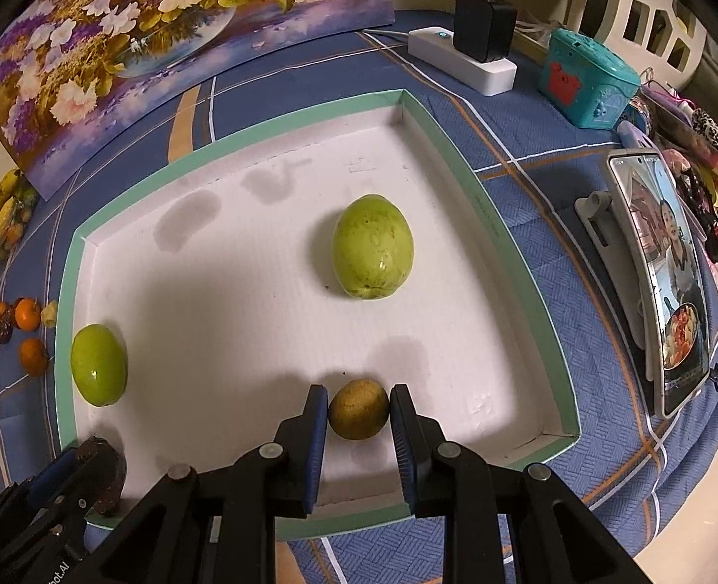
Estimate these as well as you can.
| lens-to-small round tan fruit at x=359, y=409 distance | 11.1cm |
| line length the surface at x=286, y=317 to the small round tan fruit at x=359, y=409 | 6.5cm |
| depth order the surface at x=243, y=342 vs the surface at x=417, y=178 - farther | the surface at x=417, y=178 |
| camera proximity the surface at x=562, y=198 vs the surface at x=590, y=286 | the surface at x=590, y=286 |
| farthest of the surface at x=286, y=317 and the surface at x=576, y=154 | the surface at x=576, y=154 |
